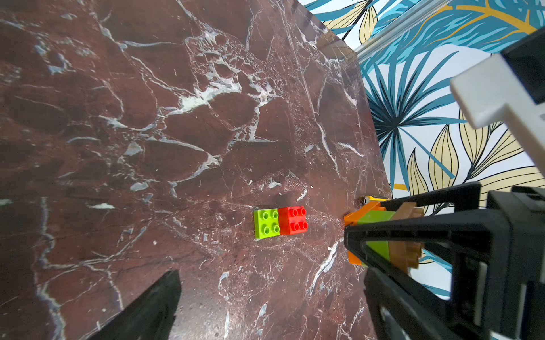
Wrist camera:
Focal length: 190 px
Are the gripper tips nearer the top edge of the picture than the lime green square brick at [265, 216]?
No

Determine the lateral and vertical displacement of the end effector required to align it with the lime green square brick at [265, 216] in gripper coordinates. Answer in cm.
Left: 0.7cm, down: 6.7cm

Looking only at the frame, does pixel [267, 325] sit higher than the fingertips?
No

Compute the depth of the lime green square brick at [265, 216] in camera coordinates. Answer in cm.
Around 23.6cm

